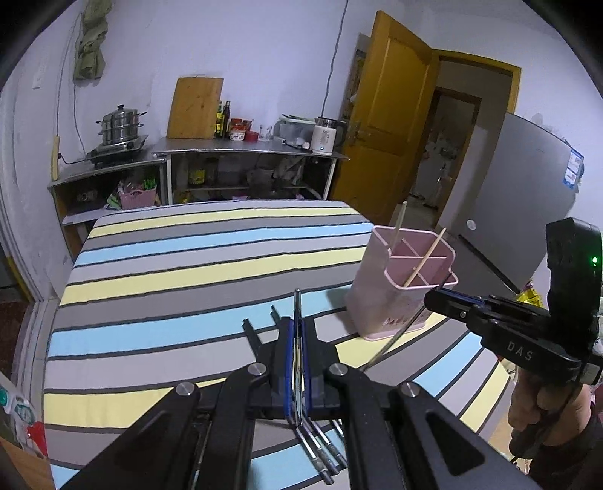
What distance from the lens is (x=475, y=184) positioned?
6.989 feet

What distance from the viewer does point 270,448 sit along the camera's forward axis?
0.613 feet

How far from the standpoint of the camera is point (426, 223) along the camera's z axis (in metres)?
2.92

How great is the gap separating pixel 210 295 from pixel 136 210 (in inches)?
15.05

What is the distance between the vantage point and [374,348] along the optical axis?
12.52 inches

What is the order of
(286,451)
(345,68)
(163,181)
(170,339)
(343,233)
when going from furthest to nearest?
(345,68), (163,181), (343,233), (170,339), (286,451)

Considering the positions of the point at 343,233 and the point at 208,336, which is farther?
the point at 343,233

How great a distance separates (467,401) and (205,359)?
40.0 cm

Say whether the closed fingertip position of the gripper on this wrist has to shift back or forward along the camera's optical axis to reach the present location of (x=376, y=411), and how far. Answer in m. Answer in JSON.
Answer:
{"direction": "back", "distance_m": 0.074}

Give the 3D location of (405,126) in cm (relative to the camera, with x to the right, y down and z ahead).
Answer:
(87.6, -113.5, 152.2)

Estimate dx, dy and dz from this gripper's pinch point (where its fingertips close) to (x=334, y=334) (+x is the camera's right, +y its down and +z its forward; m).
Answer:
(0.051, 0.070, 0.195)

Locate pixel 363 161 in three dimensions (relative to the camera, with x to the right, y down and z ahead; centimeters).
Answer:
(49.1, -77.5, 159.4)

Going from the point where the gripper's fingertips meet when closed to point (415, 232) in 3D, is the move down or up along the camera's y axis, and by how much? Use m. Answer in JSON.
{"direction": "up", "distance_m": 0.085}

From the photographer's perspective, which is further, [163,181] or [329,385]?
[163,181]

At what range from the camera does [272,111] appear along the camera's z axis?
1.41m

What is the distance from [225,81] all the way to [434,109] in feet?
9.92

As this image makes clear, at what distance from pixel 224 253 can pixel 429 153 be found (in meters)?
3.85

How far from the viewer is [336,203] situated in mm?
741

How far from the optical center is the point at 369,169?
5.483ft

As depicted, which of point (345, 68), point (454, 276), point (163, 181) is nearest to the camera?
point (454, 276)

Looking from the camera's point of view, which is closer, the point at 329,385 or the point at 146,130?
the point at 329,385

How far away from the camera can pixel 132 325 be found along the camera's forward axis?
0.846 ft

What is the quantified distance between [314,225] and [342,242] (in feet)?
0.29

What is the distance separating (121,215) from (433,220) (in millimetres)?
3519

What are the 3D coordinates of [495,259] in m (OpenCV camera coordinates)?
(0.987, -0.020, 0.852)

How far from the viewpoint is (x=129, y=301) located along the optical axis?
0.29 meters

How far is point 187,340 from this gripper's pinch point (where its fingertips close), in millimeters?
214
